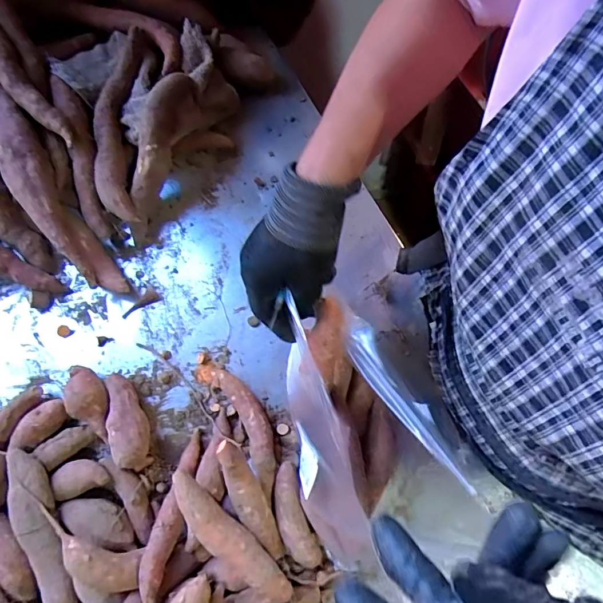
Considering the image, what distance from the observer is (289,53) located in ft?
2.284

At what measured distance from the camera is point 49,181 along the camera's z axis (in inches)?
18.89

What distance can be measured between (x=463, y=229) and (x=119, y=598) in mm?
412

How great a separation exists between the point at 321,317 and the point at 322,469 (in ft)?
0.421

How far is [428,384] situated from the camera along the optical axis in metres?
0.475

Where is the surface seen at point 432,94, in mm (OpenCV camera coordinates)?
(106, -167, 361)

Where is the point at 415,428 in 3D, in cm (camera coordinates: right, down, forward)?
(8.2, 9.2, 32.6)

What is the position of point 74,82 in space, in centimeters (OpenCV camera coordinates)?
(-25.9, -25.0, 51.1)

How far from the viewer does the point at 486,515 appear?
42.8cm

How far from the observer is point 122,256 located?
532 millimetres

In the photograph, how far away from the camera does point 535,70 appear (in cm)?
21.9

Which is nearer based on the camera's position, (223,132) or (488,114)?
(488,114)

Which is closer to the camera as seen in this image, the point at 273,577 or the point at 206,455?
the point at 273,577

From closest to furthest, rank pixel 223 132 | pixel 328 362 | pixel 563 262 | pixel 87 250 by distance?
pixel 563 262 → pixel 328 362 → pixel 87 250 → pixel 223 132

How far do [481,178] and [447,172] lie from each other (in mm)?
30

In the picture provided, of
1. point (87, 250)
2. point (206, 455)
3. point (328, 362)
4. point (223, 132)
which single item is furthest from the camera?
point (223, 132)

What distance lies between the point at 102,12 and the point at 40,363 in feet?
1.340

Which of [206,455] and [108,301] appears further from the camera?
[108,301]

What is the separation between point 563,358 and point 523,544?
0.095 m

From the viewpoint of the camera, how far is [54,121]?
48.3cm

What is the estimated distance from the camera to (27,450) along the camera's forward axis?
1.455 feet

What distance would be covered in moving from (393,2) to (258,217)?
0.268m

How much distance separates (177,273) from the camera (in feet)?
1.707
